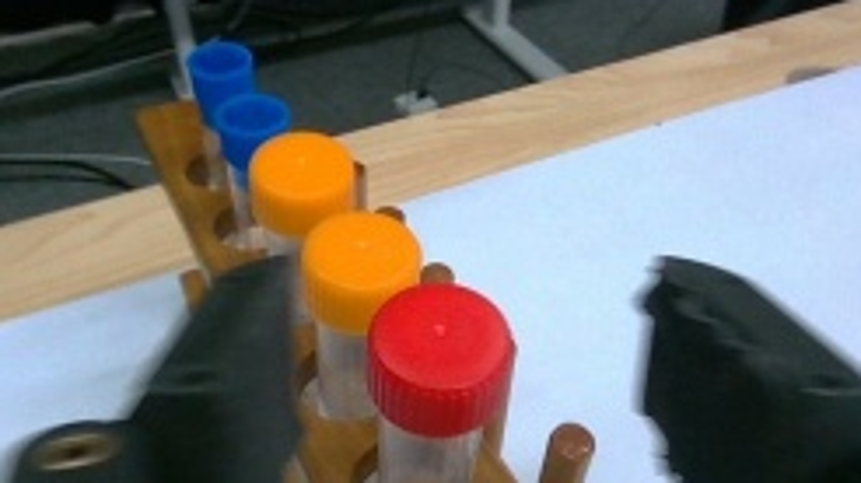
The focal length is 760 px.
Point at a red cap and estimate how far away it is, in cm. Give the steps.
Location: (442, 348)
Edges: (441, 285), (441, 435)
Size in the image = 435 - 285 = 150 px
Real size ≈ 2.3 cm
Depth = focal length × real size / size in the image = 760 × 2.3 / 150 = 11.7 cm
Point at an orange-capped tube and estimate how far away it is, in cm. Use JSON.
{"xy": [362, 253], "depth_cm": 12.9}
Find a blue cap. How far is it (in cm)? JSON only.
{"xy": [218, 61], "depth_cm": 19.7}
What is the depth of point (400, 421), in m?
0.11
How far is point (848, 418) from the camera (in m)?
0.07
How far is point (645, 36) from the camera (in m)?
1.85
